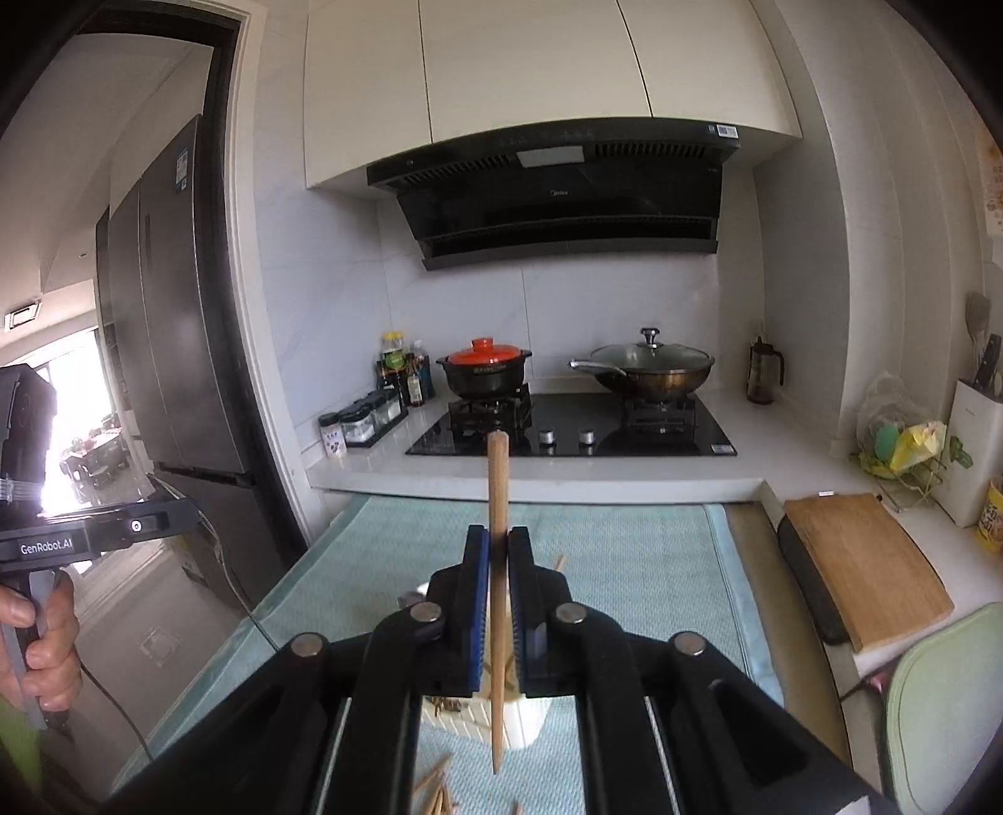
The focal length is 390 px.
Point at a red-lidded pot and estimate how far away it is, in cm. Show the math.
Position in the image: (486, 369)
Edges: (443, 368), (523, 368)
Span in pixels = 523 - 443 = 80 px
True span: about 20.4 cm
Distance from the camera = focal length * true span / span in pixels = 390 * 20.4 / 80 = 99.4 cm
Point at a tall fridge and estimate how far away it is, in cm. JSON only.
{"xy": [182, 366], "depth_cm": 82.6}
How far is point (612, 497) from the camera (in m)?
0.696
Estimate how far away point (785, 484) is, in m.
0.569
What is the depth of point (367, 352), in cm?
115.6
